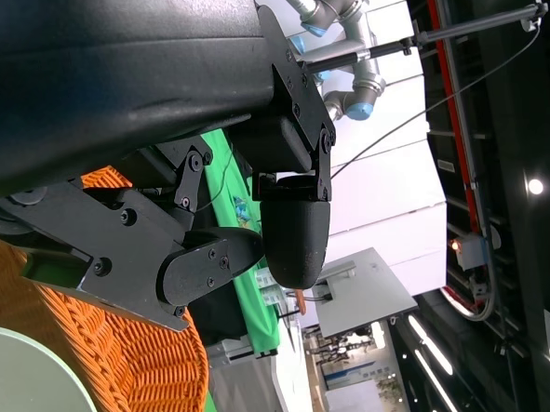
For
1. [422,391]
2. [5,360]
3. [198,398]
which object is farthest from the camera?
[422,391]

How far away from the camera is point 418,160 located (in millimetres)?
2032

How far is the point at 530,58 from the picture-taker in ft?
8.745

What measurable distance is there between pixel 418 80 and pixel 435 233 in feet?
2.983

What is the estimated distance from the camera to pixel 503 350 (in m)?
4.034

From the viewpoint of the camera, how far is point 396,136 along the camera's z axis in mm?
1983

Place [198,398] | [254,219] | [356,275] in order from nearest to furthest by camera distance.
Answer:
1. [198,398]
2. [254,219]
3. [356,275]

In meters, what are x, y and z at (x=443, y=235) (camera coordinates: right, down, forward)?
(1.027, 0.181, 2.195)

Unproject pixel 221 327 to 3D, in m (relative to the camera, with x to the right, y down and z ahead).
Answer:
(-0.136, 0.308, 0.926)

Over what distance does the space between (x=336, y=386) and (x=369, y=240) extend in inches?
107.33

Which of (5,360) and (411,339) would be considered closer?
(5,360)

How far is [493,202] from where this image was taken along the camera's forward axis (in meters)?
3.790

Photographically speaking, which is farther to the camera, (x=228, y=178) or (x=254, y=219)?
(x=254, y=219)

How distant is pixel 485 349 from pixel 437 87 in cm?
316.5

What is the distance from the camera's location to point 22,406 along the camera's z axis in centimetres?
20.5

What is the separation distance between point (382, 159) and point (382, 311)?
0.999 metres

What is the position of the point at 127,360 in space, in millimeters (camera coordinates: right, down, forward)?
(-164, 172, 407)

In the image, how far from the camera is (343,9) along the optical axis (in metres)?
1.502

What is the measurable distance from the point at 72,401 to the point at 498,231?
4.430m

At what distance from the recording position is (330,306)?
4.547 feet

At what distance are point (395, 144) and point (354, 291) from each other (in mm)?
956

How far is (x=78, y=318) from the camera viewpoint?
0.239 metres

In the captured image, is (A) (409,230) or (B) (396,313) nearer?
(B) (396,313)
